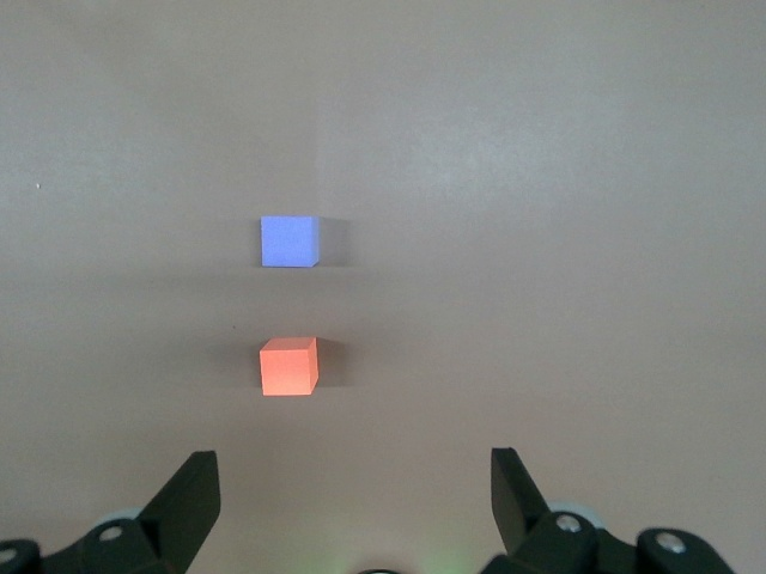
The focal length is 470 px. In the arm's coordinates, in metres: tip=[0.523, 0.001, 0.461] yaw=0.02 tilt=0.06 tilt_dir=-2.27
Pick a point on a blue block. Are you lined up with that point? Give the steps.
Blue block: at (289, 236)
Where the gripper would land: (389, 276)
Gap right in the picture ≈ -0.116 m
Gap up in the picture ≈ 0.058 m
Picture right, in the arm's axes = (cos(yaw), sin(yaw)) = (cos(0.02), sin(0.02)) = (1.000, 0.020)
Picture up, in the arm's axes = (-sin(yaw), cos(yaw)) = (-0.020, 1.000)
Move = gap right * picture right + gap up * picture up = -0.116 * (1.000, 0.020) + 0.058 * (-0.020, 1.000) = (-0.117, 0.056) m
Target = tip + move = (0.523, 0.001) + (-0.117, 0.056) = (0.406, 0.057) m
Distance to move = sqrt((-0.117)^2 + 0.056^2) = 0.130 m
Lined up (within 0.02 m)? 0.130 >= 0.02, so no
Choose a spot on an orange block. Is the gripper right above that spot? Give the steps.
Orange block: at (289, 358)
Where the gripper would land: (389, 276)
Gap right in the picture ≈ -0.125 m
Gap up in the picture ≈ -0.095 m
Picture right, in the arm's axes = (cos(yaw), sin(yaw)) = (cos(0.02), sin(0.02)) = (1.000, 0.020)
Picture up, in the arm's axes = (-sin(yaw), cos(yaw)) = (-0.020, 1.000)
Move = gap right * picture right + gap up * picture up = -0.125 * (1.000, 0.020) + (-0.095) * (-0.020, 1.000) = (-0.123, -0.098) m
Target = tip + move = (0.523, 0.001) + (-0.123, -0.098) = (0.400, -0.097) m
Distance to move = sqrt((-0.123)^2 + (-0.098)^2) = 0.157 m
Lined up (within 0.02 m)? 0.157 >= 0.02, so no
